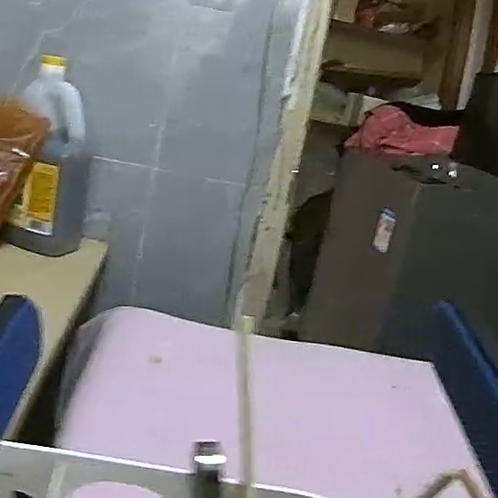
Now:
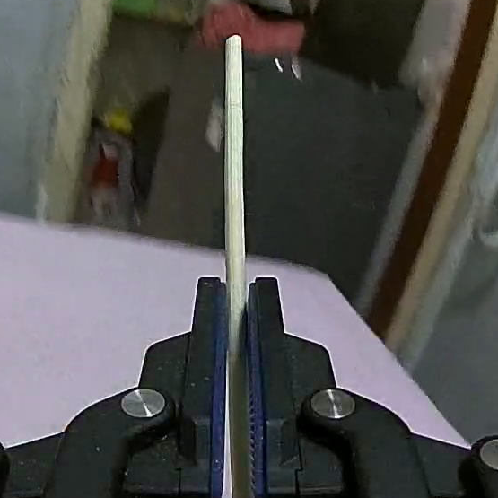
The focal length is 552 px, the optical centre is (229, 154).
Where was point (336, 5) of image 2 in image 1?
[488, 107]
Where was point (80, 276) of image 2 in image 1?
[312, 385]
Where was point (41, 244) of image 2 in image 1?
[273, 354]
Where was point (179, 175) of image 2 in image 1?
[343, 277]
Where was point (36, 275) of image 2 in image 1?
[273, 385]
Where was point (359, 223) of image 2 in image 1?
out of view
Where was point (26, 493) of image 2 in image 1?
on the gripper
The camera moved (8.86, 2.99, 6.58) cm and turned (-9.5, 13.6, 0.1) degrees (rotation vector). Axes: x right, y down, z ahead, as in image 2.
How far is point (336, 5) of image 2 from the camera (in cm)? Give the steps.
Same point in image 1: (488, 107)
Lens distortion: too large to triangulate
Depth ≈ 160.1 cm
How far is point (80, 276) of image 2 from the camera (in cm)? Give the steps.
Same point in image 1: (312, 385)
Lens distortion: too large to triangulate
Depth ≈ 46.2 cm
